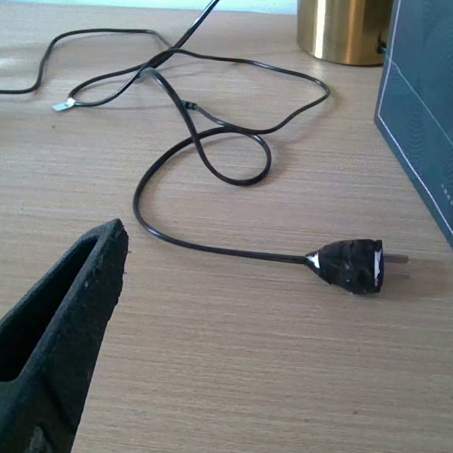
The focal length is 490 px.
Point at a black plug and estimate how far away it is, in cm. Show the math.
Location: (348, 262)
Endpoints: (356, 239), (356, 293)
Apparent size = 293 - 239 = 54 px
Actual size ≈ 3.2 cm
Depth = focal length * actual size / apparent size = 490 * 3.2 / 54 = 29.0 cm
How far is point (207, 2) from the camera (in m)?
0.575
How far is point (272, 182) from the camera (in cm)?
35.8
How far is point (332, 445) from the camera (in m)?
0.226
